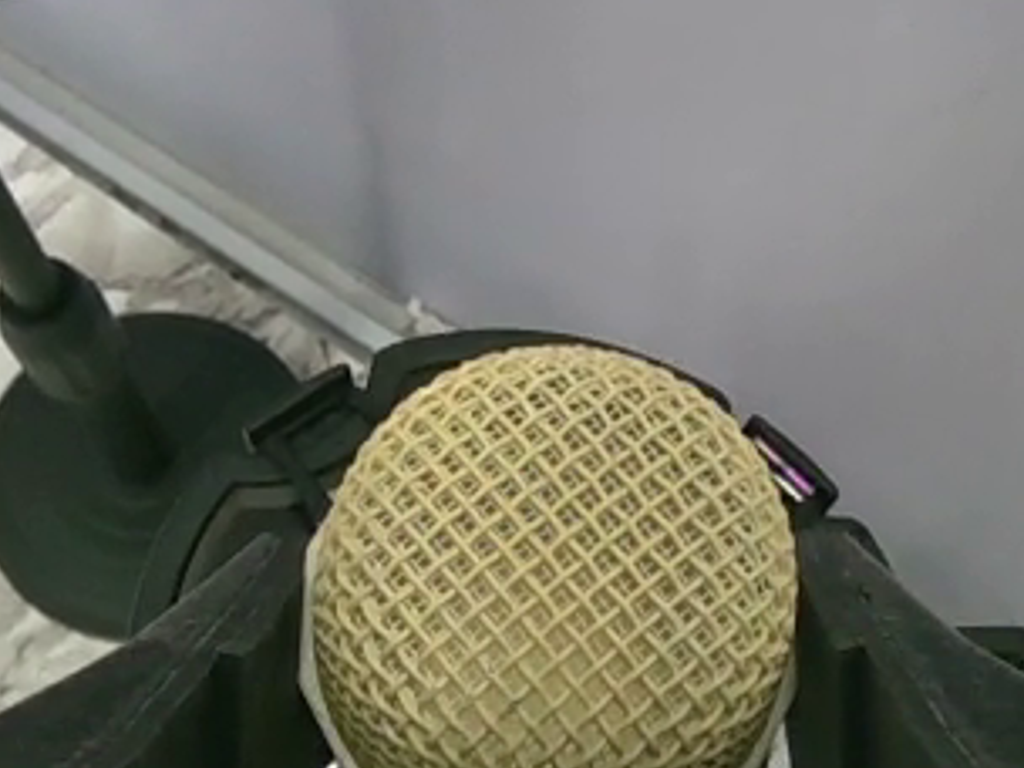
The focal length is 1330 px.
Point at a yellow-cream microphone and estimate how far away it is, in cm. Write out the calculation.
Location: (550, 570)
Edge pixels: (308, 614), (793, 614)
Size in pixels = 793 - 308 = 485 px
Real size ≈ 4.5 cm
Distance = focal length · real size / size in pixels = 1330 · 4.5 / 485 = 12.3 cm
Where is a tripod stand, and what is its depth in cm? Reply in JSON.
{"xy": [116, 402], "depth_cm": 35.2}
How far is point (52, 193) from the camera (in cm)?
46.3
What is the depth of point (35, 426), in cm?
42.1
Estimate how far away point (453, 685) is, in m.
0.12
